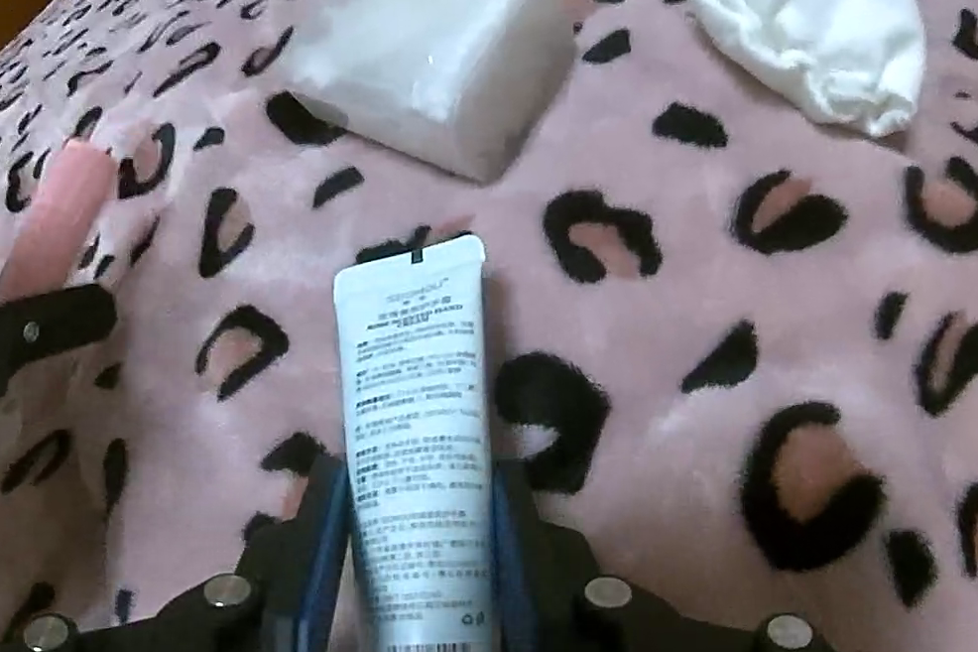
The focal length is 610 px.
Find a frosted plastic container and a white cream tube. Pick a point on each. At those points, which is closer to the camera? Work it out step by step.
Frosted plastic container: pixel (439, 64), depth: about 16.0 cm
White cream tube: pixel (413, 354), depth: about 12.2 cm
Comparison: 12.2 < 16.0
Closer: white cream tube
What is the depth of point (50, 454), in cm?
18.5
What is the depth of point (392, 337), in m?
0.13
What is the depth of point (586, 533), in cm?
12.3
